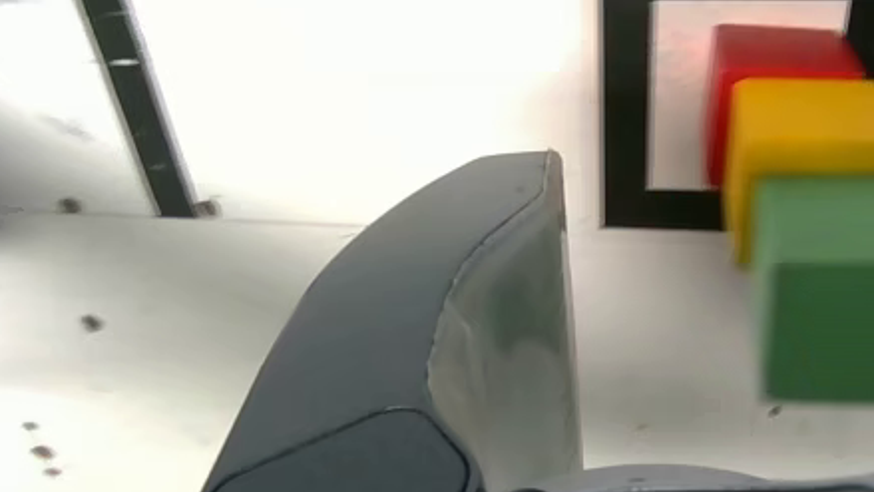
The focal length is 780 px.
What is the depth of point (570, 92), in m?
0.27
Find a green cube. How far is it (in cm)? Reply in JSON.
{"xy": [863, 271], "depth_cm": 15.7}
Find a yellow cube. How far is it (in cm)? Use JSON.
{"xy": [795, 126], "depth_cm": 19.2}
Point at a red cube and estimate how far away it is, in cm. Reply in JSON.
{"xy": [743, 52], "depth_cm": 23.6}
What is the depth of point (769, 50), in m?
0.24
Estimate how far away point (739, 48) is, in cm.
24.0
